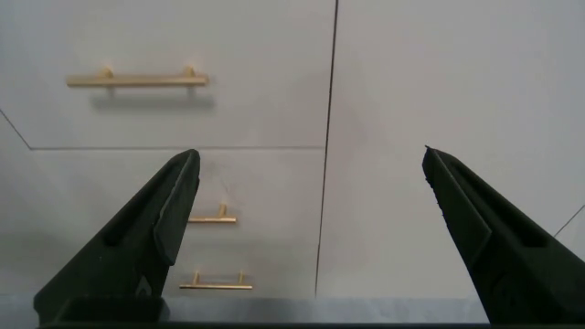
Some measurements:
Give me the depth of point 440,102. I need it in cm.
Answer:
32.1
Between point 380,262 and point 80,168, which is at greater depth?
Answer:
point 380,262
For this image, determine the depth of point 64,153. I need it in cm.
Answer:
38.1
